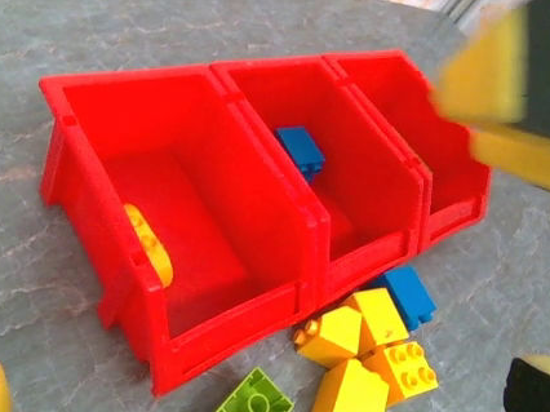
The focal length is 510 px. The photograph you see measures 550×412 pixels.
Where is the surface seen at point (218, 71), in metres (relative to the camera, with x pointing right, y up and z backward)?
(-0.039, 0.094, -0.351)

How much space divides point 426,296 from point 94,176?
0.260 metres

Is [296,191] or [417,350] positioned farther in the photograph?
[417,350]

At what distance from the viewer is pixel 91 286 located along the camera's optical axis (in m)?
0.303

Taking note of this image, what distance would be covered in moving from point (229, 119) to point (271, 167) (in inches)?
1.86

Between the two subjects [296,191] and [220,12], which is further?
[220,12]

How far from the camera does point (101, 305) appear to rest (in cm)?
28.7

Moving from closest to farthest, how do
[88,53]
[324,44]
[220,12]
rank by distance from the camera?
1. [88,53]
2. [220,12]
3. [324,44]

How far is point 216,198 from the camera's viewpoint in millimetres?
367

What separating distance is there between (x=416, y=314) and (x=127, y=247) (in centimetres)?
22.6

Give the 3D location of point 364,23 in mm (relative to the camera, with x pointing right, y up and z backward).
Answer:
(123, 251, -702)

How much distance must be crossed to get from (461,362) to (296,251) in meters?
0.189

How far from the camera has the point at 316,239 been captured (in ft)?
1.017

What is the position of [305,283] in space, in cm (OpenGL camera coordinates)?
(1.9, -4.8, -31.9)

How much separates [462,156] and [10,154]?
38.6cm

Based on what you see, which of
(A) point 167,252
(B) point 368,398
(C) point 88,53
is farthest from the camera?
(C) point 88,53

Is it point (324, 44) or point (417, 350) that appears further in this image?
point (324, 44)

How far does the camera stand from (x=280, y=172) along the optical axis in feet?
1.048

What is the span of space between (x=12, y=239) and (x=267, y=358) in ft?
0.577

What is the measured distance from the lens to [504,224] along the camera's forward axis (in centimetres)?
56.2

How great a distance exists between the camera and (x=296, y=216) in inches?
12.25

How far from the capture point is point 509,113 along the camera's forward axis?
14.4 centimetres

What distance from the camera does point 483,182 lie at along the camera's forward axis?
47.6 cm
